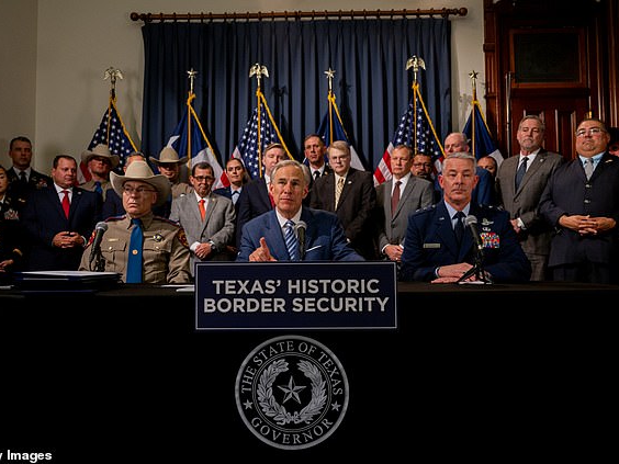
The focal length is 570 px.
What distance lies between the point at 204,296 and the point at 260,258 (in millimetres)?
737

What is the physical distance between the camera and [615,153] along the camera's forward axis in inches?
193

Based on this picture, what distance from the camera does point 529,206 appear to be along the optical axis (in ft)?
15.4

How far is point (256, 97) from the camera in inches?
250

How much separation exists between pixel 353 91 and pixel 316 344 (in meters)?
5.01

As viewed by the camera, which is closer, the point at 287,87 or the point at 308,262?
the point at 308,262

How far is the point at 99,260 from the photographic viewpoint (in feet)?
8.41

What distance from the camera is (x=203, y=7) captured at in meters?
6.57

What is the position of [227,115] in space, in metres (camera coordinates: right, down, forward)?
(-0.92, -1.31, 6.40)

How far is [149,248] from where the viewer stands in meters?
3.08

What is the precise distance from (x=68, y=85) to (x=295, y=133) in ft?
8.84

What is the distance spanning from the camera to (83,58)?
21.5ft

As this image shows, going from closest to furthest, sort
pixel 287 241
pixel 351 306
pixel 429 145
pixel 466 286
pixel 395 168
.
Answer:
pixel 351 306 → pixel 466 286 → pixel 287 241 → pixel 395 168 → pixel 429 145

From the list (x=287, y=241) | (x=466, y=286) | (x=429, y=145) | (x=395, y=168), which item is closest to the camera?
(x=466, y=286)

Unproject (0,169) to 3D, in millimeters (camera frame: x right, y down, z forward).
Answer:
(-2624, -531, 4802)

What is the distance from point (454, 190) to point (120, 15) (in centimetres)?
519

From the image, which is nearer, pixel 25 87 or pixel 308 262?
pixel 308 262

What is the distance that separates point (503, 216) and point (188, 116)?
13.8ft

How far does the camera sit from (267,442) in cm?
175

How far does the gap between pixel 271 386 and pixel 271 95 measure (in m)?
5.04

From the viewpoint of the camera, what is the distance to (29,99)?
6.38m

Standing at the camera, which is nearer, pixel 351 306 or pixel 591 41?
pixel 351 306

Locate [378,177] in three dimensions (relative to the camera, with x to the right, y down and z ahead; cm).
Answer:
(72, -57, 598)
